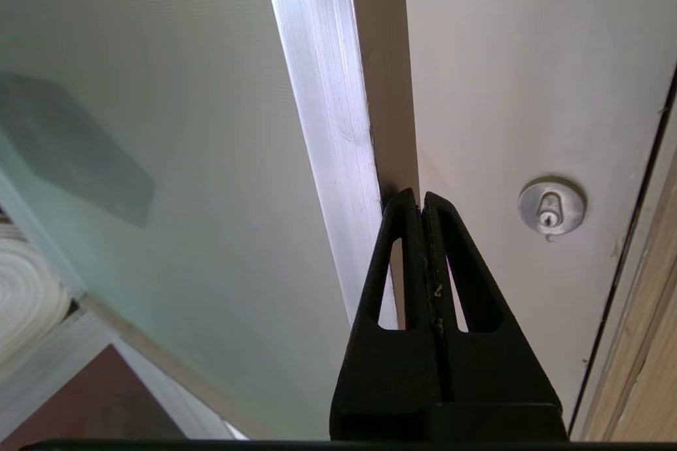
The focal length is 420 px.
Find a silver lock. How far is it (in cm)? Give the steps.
Position in the image: (552, 199)
Edges: (518, 206), (585, 206)
Size in the image = 585 − 518 = 67 px
Physical size ≈ 4.8 cm
Depth = focal length × physical size / size in the image = 420 × 4.8 / 67 = 30.1 cm
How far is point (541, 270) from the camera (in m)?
0.36
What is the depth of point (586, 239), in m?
0.33
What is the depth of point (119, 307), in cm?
57.1
